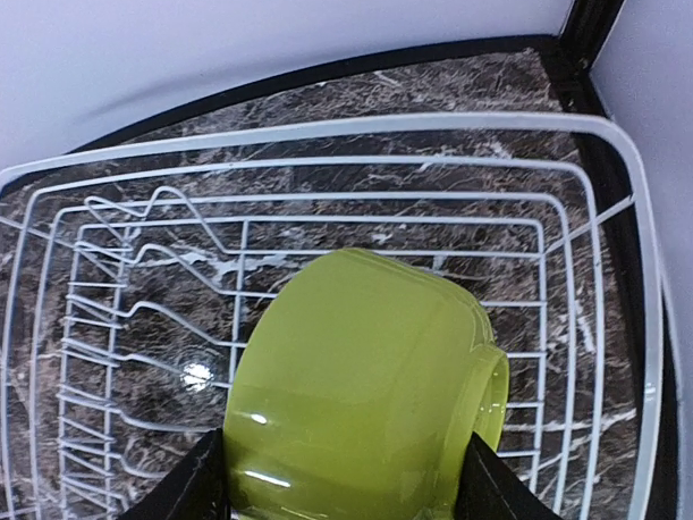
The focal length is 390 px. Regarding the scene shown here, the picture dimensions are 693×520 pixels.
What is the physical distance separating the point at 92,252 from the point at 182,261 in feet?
0.35

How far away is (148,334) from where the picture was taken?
0.907ft

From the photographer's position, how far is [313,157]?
0.28m

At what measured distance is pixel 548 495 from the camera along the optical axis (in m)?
0.20

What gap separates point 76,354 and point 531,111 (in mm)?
436

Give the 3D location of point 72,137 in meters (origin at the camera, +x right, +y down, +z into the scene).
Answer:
(-0.308, -0.137, 0.347)

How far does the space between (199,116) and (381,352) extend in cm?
30.5

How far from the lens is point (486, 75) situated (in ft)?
0.90

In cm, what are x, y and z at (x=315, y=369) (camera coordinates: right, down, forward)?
(-0.7, 2.5, 8.7)

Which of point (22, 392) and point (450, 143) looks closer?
point (450, 143)

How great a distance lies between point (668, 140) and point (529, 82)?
125 mm

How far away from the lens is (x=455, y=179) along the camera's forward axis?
0.26 m

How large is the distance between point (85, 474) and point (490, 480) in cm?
35.8

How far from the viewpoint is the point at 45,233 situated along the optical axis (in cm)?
32.4

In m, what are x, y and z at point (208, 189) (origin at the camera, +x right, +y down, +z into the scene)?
(-0.110, -0.057, 0.294)

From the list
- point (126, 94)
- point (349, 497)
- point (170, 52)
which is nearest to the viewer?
point (349, 497)

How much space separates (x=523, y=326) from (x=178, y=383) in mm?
247

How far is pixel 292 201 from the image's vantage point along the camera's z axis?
279 millimetres

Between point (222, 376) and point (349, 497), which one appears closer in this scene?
point (349, 497)

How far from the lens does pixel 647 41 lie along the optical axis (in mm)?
210

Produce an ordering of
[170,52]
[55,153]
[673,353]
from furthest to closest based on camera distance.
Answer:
[55,153]
[170,52]
[673,353]

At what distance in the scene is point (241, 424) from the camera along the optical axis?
85 mm

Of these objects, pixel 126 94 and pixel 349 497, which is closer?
pixel 349 497
